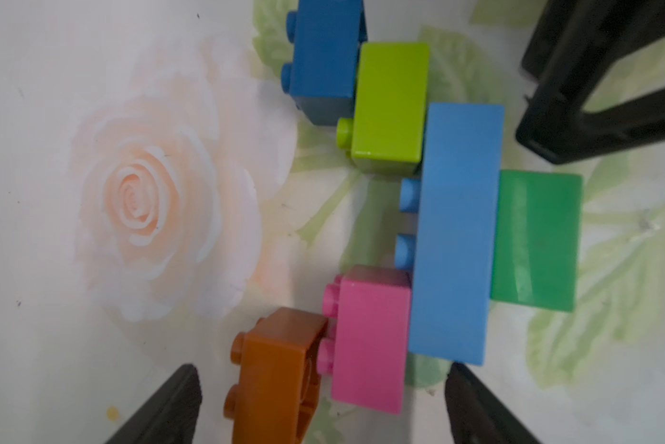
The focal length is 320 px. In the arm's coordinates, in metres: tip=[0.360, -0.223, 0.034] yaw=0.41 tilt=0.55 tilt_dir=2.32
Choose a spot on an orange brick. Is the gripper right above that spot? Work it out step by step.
Orange brick: at (274, 385)
Going straight down, the gripper lands at: (325, 383)
Gap right in the image ≈ -0.016 m
Gap up in the image ≈ -0.001 m
Image right, in the arm's axes = (cos(yaw), sin(yaw)) = (cos(0.41), sin(0.41)) = (0.917, 0.399)
Image up, in the arm's axes = (-sin(yaw), cos(yaw)) = (-0.399, 0.917)
Move = gap right · image right + gap up · image up = -0.016 · (0.917, 0.399) + (-0.001) · (-0.399, 0.917) = (-0.014, -0.007) m
Target = tip + move = (0.360, -0.223) + (-0.014, -0.007) = (0.346, -0.230) m
Length of the move = √((-0.014)² + (-0.007)²) = 0.016 m
Lined up (within 0.02 m)? 0.016 < 0.02, so yes
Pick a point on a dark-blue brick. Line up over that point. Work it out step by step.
Dark-blue brick: at (326, 49)
Going straight down, the gripper lands at: (325, 383)
Gap right in the image ≈ 0.001 m
Gap up in the image ≈ 0.095 m
Image right, in the arm's axes = (cos(yaw), sin(yaw)) = (cos(0.41), sin(0.41)) = (0.917, 0.399)
Image up, in the arm's axes = (-sin(yaw), cos(yaw)) = (-0.399, 0.917)
Move = gap right · image right + gap up · image up = 0.001 · (0.917, 0.399) + 0.095 · (-0.399, 0.917) = (-0.037, 0.088) m
Target = tip + move = (0.360, -0.223) + (-0.037, 0.088) = (0.323, -0.135) m
Length of the move = √((-0.037)² + 0.088²) = 0.095 m
Lined up already (within 0.02 m)? 0.095 ≥ 0.02, so no
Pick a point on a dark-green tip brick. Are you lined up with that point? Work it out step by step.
Dark-green tip brick: at (533, 240)
Going straight down, the gripper lands at: (325, 383)
Gap right in the image ≈ 0.057 m
Gap up in the image ≈ 0.041 m
Image right, in the arm's axes = (cos(yaw), sin(yaw)) = (cos(0.41), sin(0.41)) = (0.917, 0.399)
Image up, in the arm's axes = (-sin(yaw), cos(yaw)) = (-0.399, 0.917)
Move = gap right · image right + gap up · image up = 0.057 · (0.917, 0.399) + 0.041 · (-0.399, 0.917) = (0.036, 0.060) m
Target = tip + move = (0.360, -0.223) + (0.036, 0.060) = (0.396, -0.163) m
Length of the move = √(0.036² + 0.060²) = 0.070 m
Lined up (within 0.02 m)? 0.070 ≥ 0.02, so no
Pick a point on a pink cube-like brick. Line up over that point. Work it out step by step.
Pink cube-like brick: at (368, 337)
Going straight down, the gripper lands at: (325, 383)
Gap right in the image ≈ 0.013 m
Gap up in the image ≈ 0.014 m
Image right, in the arm's axes = (cos(yaw), sin(yaw)) = (cos(0.41), sin(0.41)) = (0.917, 0.399)
Image up, in the arm's axes = (-sin(yaw), cos(yaw)) = (-0.399, 0.917)
Move = gap right · image right + gap up · image up = 0.013 · (0.917, 0.399) + 0.014 · (-0.399, 0.917) = (0.006, 0.018) m
Target = tip + move = (0.360, -0.223) + (0.006, 0.018) = (0.366, -0.205) m
Length of the move = √(0.006² + 0.018²) = 0.019 m
Lined up already (within 0.02 m)? 0.019 < 0.02, so yes
